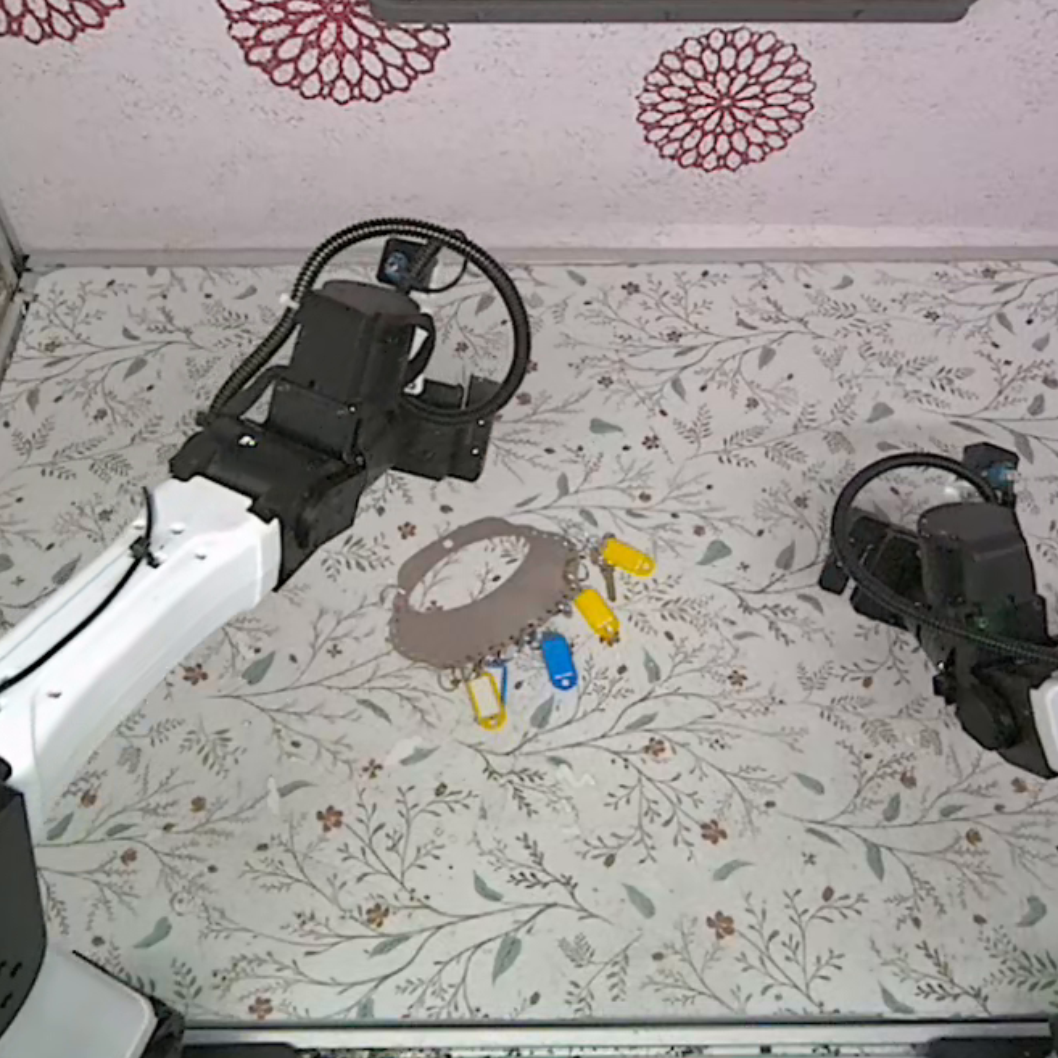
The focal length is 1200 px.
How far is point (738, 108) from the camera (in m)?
1.16
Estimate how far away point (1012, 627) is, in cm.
73.1
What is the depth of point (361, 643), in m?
0.97
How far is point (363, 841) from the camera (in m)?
0.87
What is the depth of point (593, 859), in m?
0.86
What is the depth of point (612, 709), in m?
0.93
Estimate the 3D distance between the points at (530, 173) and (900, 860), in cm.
71.1
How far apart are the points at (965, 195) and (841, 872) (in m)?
0.70
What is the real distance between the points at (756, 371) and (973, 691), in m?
0.48
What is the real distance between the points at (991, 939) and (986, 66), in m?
0.75
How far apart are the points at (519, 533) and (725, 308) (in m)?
0.34
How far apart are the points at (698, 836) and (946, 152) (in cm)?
70.7
